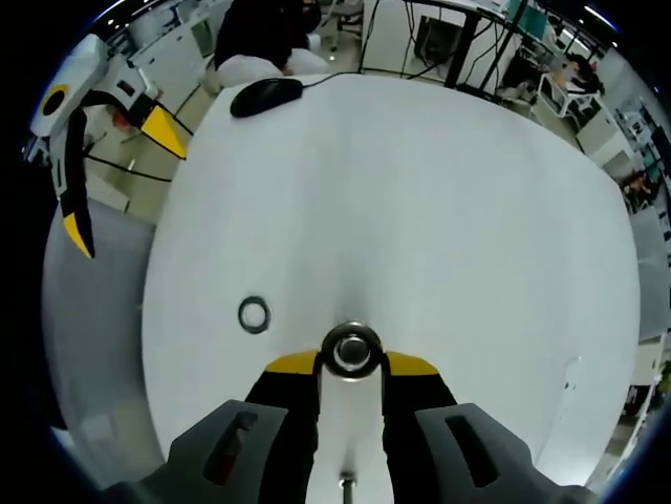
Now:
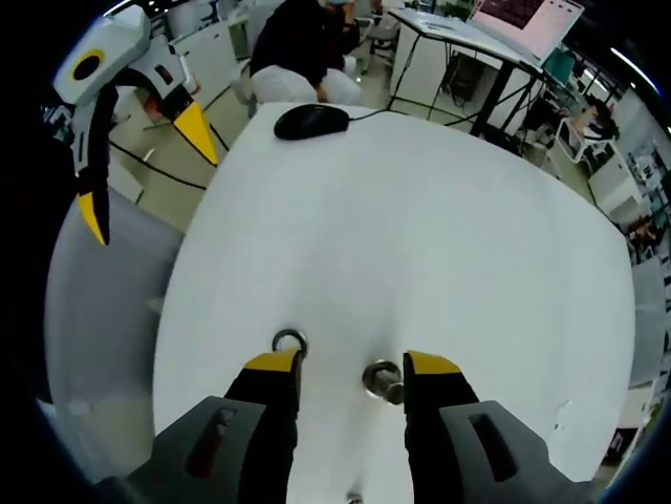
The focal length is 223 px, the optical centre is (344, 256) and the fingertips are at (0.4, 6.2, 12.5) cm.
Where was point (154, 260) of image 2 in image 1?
[130, 255]
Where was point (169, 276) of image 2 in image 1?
[146, 268]
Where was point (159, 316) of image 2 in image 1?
[141, 310]
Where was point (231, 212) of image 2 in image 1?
[195, 196]
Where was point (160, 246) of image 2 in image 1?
[135, 240]
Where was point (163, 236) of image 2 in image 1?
[137, 231]
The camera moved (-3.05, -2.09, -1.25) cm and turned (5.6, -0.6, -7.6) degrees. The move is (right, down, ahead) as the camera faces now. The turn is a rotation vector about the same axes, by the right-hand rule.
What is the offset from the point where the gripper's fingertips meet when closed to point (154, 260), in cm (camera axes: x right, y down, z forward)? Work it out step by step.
Same point in image 1: (130, 255)
Lens distortion: too large to triangulate
Depth by eye: about 20.4 cm
Right of the camera: about -23.7 cm
Down from the camera: about 0.5 cm
From the fingertips = (right, down, depth) - fingertips = (-23.7, 0.5, 20.4) - (0.4, 6.2, 12.5) = (-24.1, -5.7, 7.9) cm
Between the fingers? no
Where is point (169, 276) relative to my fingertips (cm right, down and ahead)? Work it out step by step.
Same point in image 1: (146, 268)
Lens distortion: too large to triangulate
Depth by eye: about 22.3 cm
Right of the camera: about -22.7 cm
Down from the camera: about 2.6 cm
From the fingertips = (right, down, depth) - fingertips = (-22.7, 2.6, 22.3) - (0.4, 6.2, 12.5) = (-23.1, -3.6, 9.8) cm
Between the fingers? no
